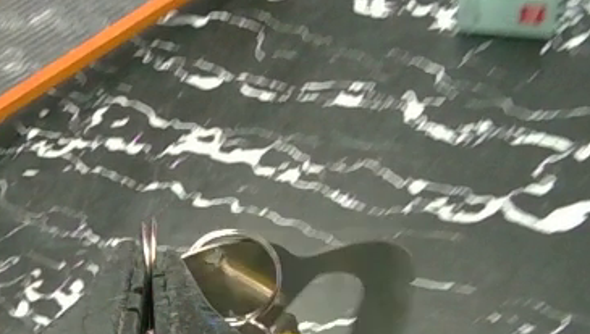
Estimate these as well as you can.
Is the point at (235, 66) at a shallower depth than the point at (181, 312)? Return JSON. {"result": false}
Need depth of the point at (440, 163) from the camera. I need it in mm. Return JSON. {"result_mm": 396}
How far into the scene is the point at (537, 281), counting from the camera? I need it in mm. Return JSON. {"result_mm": 342}
